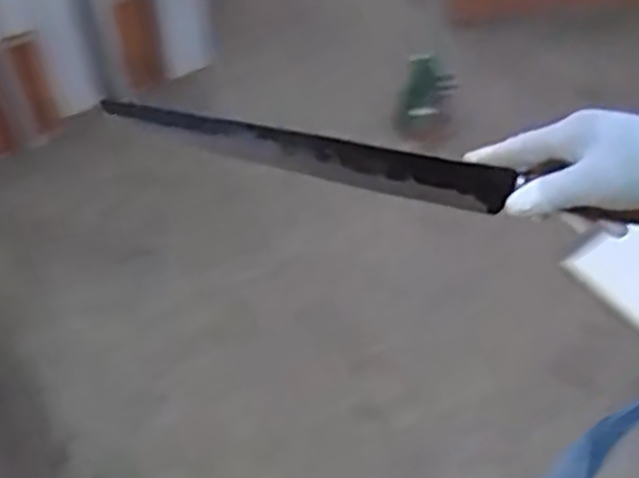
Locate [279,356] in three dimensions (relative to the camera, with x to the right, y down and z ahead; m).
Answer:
(-0.081, 0.235, 1.504)

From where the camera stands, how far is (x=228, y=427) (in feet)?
4.866

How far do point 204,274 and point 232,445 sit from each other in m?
0.481

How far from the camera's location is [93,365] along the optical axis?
160.8cm

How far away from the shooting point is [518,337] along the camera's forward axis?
157.3 centimetres

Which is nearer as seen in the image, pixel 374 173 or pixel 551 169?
pixel 551 169

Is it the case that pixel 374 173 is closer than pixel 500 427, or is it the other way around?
pixel 374 173

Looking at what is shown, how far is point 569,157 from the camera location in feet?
1.778

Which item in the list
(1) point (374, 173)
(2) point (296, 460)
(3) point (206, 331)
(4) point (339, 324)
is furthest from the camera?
(3) point (206, 331)

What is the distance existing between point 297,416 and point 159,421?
0.316 metres

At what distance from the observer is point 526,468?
142.8 centimetres

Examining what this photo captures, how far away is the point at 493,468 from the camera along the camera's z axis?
4.686 ft

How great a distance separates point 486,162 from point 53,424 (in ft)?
3.936

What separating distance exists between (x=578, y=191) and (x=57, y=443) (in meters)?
1.218

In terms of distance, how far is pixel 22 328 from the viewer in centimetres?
158.0

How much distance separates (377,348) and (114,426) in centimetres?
55.7

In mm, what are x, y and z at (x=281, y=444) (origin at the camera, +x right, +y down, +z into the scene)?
(-72, 386, 1411)

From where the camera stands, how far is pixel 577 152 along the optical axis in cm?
53.6

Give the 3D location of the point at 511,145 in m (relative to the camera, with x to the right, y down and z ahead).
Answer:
(0.141, -0.069, 0.556)

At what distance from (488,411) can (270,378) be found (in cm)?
44.0

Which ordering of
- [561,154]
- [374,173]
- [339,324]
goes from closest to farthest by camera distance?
[561,154], [374,173], [339,324]

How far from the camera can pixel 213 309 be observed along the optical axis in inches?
68.41

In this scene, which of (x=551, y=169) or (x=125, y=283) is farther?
(x=125, y=283)
